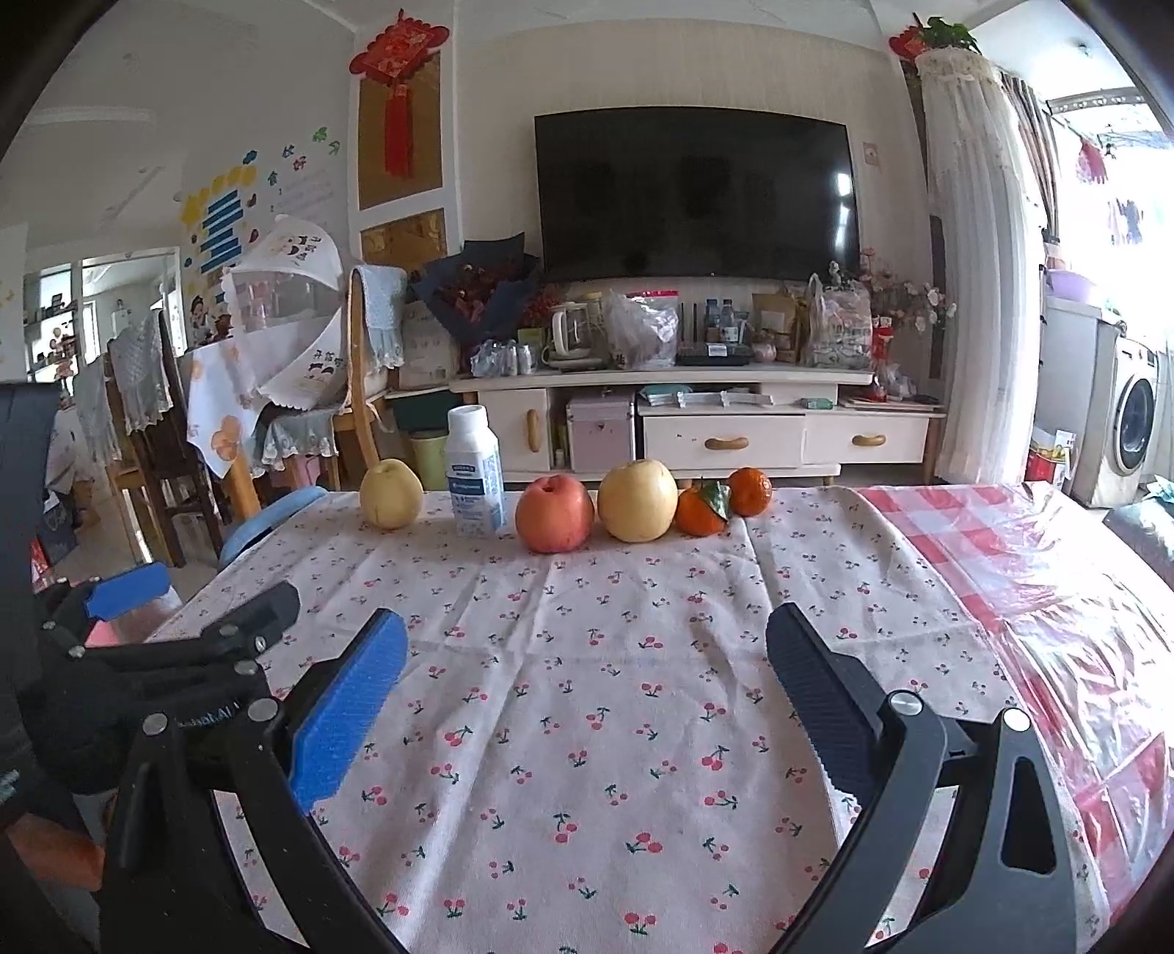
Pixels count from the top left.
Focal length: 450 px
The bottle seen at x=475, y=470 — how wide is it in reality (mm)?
approx. 57 mm
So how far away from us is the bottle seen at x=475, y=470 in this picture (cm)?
approx. 44.3 cm
